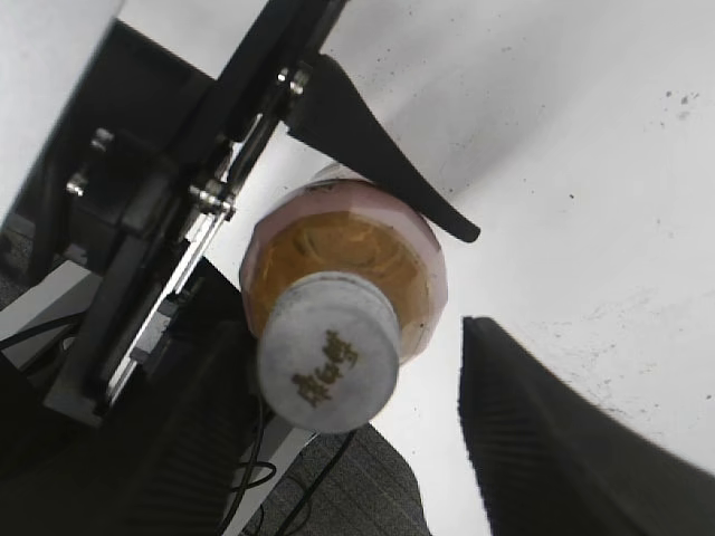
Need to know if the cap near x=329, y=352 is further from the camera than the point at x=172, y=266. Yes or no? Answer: No.
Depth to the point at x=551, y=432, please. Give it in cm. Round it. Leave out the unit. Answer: 8
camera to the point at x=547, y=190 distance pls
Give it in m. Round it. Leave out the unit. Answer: 0.31
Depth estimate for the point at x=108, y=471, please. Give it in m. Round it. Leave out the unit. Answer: 0.07
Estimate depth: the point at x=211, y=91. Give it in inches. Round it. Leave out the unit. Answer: 6
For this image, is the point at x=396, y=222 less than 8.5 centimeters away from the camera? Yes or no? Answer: No.
